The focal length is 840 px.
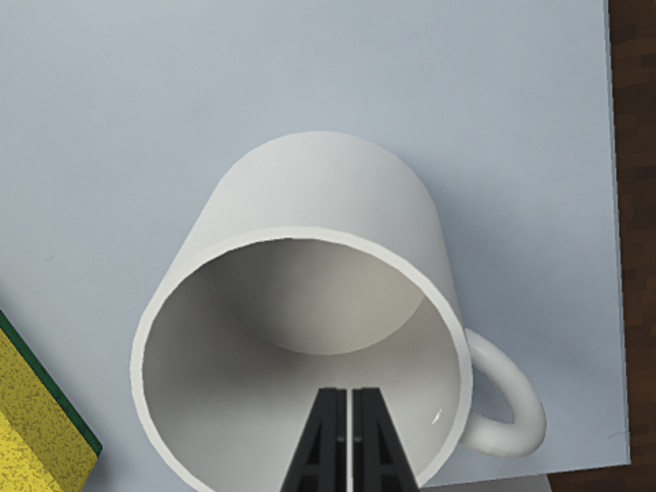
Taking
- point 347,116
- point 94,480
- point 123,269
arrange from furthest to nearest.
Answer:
point 94,480
point 123,269
point 347,116

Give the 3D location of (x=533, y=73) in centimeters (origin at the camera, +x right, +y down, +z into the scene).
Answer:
(6.8, -5.7, 27.6)

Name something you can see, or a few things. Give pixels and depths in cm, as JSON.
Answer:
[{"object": "mug", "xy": [315, 321], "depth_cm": 30.9}]

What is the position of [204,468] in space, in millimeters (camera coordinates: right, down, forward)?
(-34, 61, 232)

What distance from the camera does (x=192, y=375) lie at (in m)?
0.256

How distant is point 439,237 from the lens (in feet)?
0.842

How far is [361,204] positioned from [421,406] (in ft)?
0.221

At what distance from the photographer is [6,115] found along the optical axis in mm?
290

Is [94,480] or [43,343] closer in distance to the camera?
[43,343]

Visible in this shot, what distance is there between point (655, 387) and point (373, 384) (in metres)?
1.103

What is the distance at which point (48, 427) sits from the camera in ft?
1.019

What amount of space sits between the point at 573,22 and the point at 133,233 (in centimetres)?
16.8

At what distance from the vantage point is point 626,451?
328mm

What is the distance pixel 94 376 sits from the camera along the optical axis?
32.6 centimetres

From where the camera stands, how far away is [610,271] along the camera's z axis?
30.0cm

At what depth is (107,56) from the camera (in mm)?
281

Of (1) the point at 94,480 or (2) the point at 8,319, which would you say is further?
(1) the point at 94,480

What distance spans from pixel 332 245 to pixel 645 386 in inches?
43.24
